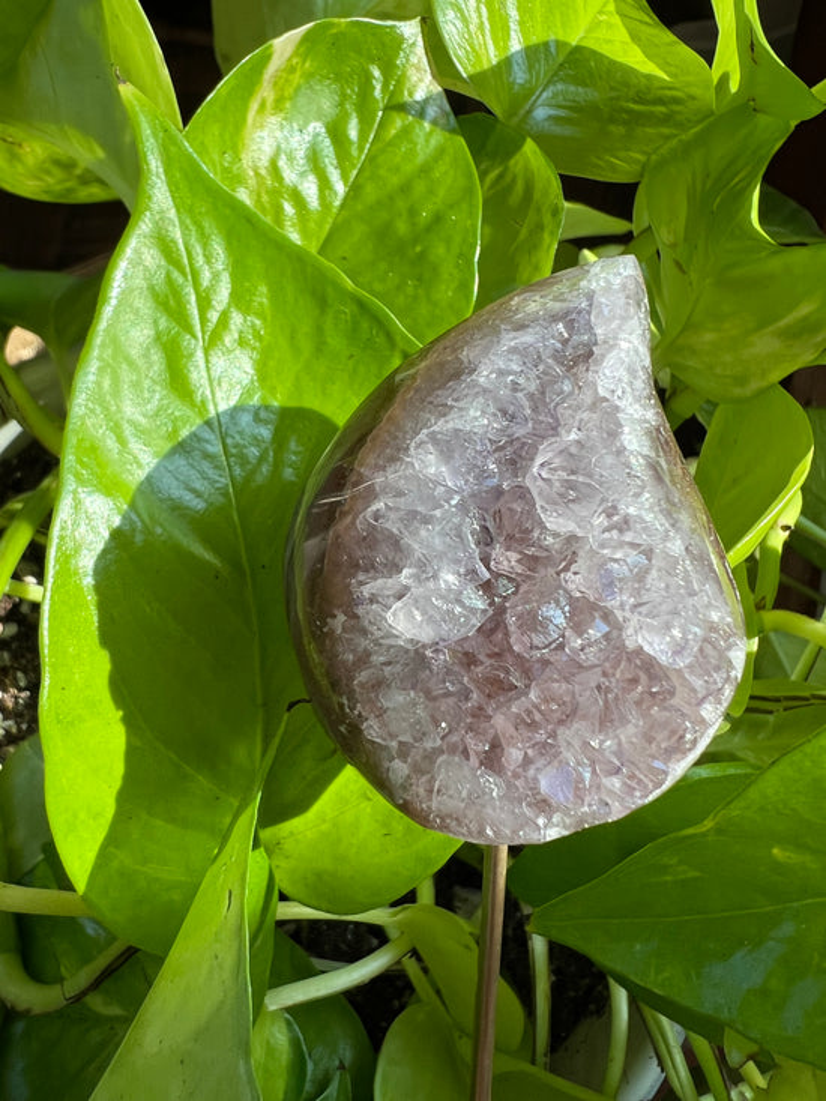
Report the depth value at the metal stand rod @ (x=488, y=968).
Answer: Roughly 7.1 in.
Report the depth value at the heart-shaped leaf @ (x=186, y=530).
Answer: Roughly 6.9 in.
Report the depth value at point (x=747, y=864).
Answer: Roughly 7.2 in.
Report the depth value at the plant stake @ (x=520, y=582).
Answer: Roughly 6.0 in.
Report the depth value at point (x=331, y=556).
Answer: Roughly 6.1 in.
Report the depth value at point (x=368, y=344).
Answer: Roughly 7.2 in.
